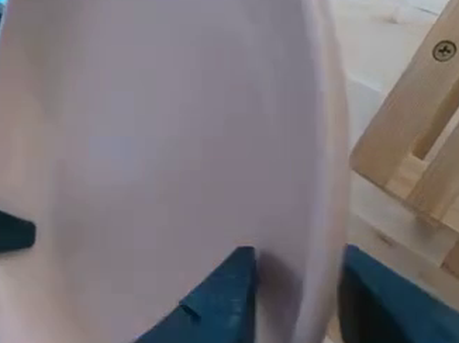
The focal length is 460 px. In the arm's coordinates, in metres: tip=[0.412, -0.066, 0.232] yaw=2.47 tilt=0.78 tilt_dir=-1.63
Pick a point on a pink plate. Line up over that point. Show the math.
Pink plate: at (166, 131)
Going straight down, the gripper lands at: (299, 265)
Error right in the picture: about -0.052 m
Error up in the picture: about 0.048 m
Picture right, in the arm's axes = (cos(yaw), sin(yaw)) = (cos(2.47), sin(2.47)) = (-0.783, 0.622)
Picture up, in the arm's axes = (-sin(yaw), cos(yaw)) = (-0.622, -0.783)
Move = error right * picture right + error up * picture up = -0.052 * (-0.783, 0.622) + 0.048 * (-0.622, -0.783) = (0.011, -0.070) m
Goal = tip + move = (0.412, -0.066) + (0.011, -0.070) = (0.423, -0.136) m
Distance to move = sqrt(0.011^2 + (-0.070)^2) = 0.071 m
Lined up already (within 0.02 m)? 0.071 >= 0.02, so no
